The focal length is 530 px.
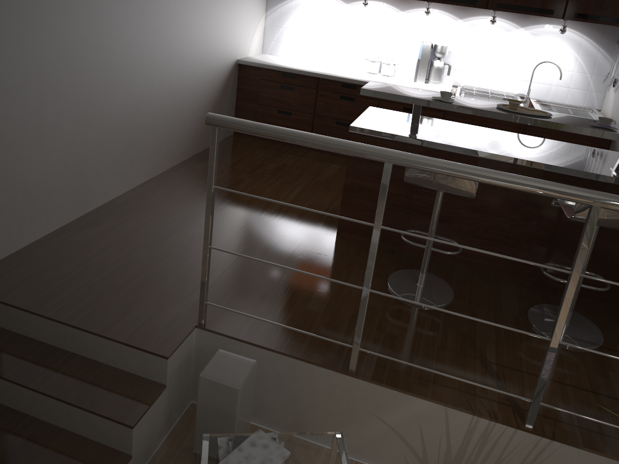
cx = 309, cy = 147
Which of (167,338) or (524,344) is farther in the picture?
(524,344)

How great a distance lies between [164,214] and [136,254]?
0.55m

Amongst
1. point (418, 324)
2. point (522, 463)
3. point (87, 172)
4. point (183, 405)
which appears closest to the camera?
point (522, 463)

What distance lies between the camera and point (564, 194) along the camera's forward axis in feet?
6.22

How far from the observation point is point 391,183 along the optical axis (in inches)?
135

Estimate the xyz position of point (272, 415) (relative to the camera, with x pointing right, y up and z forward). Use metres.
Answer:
(-0.18, -1.29, 2.55)

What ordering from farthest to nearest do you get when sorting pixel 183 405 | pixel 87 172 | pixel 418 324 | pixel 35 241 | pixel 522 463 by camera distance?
pixel 87 172, pixel 35 241, pixel 418 324, pixel 183 405, pixel 522 463

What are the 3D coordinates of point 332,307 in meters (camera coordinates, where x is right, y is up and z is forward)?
(0.12, -0.86, 2.82)

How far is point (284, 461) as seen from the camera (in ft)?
6.40

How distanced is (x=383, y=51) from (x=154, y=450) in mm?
4198

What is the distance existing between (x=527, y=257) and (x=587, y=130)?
2.97 feet

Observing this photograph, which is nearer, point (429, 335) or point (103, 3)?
point (429, 335)

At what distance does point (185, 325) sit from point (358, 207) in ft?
4.71

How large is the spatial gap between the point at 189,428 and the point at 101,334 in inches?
24.6

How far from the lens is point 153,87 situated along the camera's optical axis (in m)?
3.98

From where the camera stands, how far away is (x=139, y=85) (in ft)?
12.4

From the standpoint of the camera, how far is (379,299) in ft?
9.69

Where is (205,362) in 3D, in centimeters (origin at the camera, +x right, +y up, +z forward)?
(-51, -105, 259)

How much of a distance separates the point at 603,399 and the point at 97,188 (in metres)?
3.12

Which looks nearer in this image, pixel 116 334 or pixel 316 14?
pixel 116 334

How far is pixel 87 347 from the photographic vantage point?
2449 millimetres

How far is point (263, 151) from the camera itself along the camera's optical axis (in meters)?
5.16

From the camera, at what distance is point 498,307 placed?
302 centimetres
